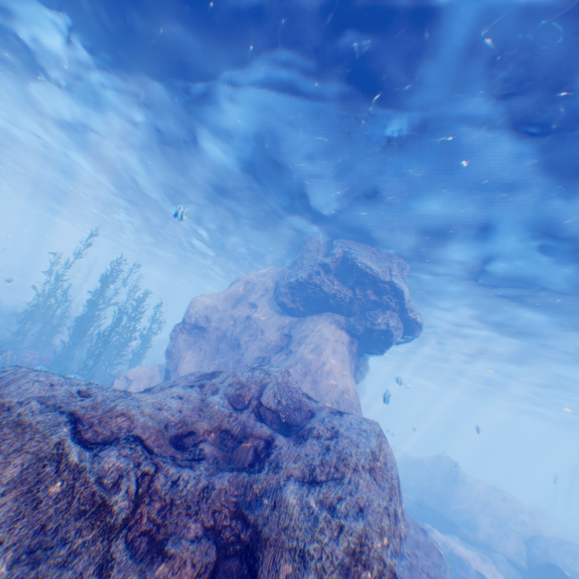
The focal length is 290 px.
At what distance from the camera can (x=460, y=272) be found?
45.0 feet

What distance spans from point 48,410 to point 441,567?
34.1 feet

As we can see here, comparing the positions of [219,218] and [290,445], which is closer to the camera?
[290,445]

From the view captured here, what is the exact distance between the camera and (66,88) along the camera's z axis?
39.8 ft

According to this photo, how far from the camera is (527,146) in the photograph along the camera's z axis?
7.04 meters

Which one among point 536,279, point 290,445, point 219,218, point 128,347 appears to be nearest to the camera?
point 290,445

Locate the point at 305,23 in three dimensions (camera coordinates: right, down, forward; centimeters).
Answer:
(35, -591, 642)

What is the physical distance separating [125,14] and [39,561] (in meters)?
11.6

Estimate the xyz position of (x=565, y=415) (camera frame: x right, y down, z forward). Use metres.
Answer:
(33.38, 15.24, 34.97)

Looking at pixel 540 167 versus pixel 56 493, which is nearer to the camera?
pixel 56 493

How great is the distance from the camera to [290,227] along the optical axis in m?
16.2

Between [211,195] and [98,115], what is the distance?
19.5 feet

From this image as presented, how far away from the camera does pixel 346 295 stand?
43.5ft

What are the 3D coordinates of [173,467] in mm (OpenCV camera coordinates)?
(-1634, 2499, 4070)

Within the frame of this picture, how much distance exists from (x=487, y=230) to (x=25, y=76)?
19.8 metres

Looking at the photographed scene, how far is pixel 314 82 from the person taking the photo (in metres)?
7.64

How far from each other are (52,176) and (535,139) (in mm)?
32177

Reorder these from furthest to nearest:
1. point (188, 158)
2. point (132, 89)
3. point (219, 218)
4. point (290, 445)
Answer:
point (219, 218) > point (188, 158) > point (132, 89) > point (290, 445)

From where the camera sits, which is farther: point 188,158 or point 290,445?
point 188,158

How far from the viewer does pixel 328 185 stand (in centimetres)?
1144

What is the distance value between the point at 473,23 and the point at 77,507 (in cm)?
961

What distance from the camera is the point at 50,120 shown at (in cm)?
1540

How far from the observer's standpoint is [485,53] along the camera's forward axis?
5703 mm
